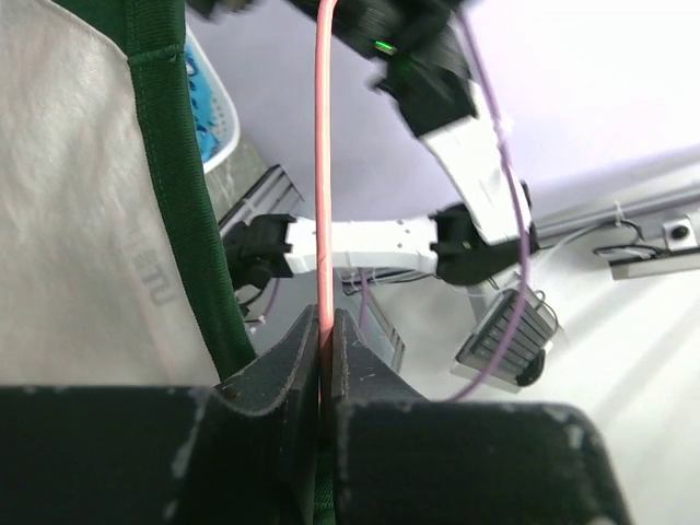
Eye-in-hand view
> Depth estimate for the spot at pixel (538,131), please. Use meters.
0.721 m
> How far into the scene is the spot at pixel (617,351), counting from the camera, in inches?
40.7 in
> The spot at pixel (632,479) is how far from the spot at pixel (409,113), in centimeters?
150.2 cm
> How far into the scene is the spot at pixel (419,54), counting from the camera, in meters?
0.313 m
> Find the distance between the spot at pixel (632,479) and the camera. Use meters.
1.315 m
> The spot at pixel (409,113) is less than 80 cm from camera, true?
yes
